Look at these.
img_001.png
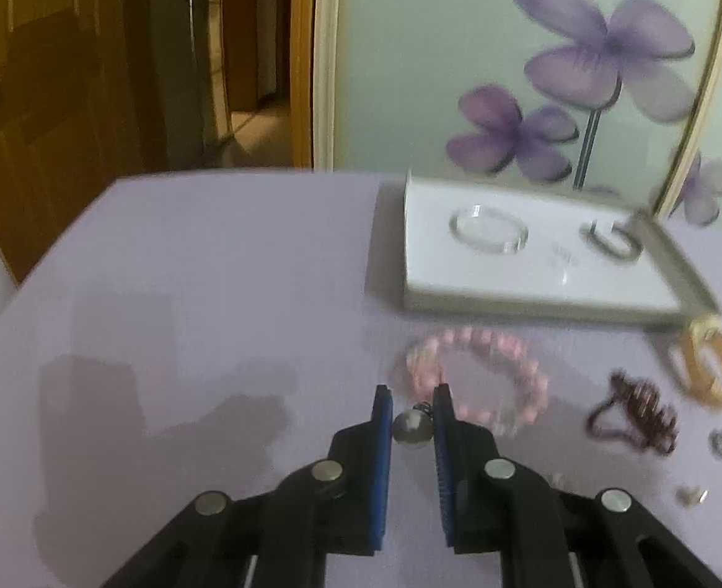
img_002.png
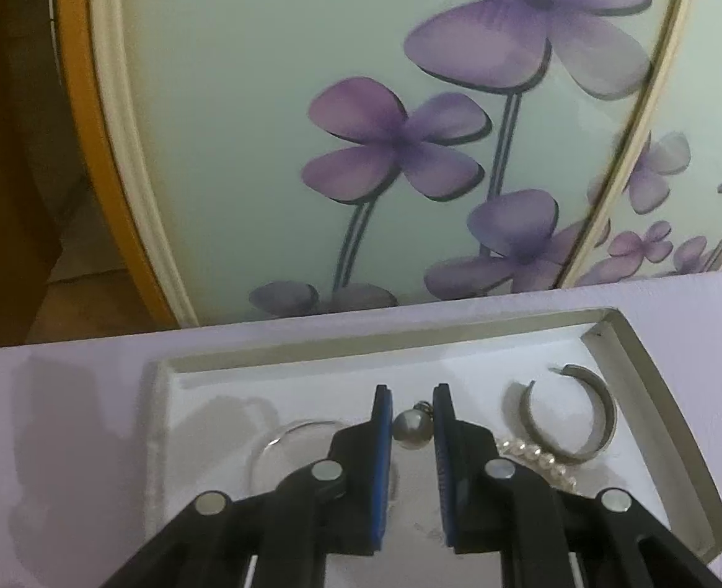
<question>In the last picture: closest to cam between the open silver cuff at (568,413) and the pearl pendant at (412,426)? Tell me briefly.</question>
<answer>The pearl pendant is closest.</answer>
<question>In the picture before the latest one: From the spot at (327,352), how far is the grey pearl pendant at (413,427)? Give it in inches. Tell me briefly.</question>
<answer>Somewhere around 5.2 in.</answer>
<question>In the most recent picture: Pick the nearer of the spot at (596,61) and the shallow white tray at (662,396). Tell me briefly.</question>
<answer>The shallow white tray at (662,396), it seems.</answer>
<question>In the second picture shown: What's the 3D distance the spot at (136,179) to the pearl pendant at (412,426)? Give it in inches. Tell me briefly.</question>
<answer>~20.6 in</answer>
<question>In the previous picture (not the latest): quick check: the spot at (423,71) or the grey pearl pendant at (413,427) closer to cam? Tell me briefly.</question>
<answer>Going with the grey pearl pendant at (413,427).</answer>
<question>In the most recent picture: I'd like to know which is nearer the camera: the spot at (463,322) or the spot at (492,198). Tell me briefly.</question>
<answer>The closer one is the spot at (463,322).</answer>
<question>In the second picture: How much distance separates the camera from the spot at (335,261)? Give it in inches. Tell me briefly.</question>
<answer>Estimated at 26.2 in.</answer>
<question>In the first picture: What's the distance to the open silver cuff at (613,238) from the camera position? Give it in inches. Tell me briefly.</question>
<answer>Approximately 13.8 in.</answer>
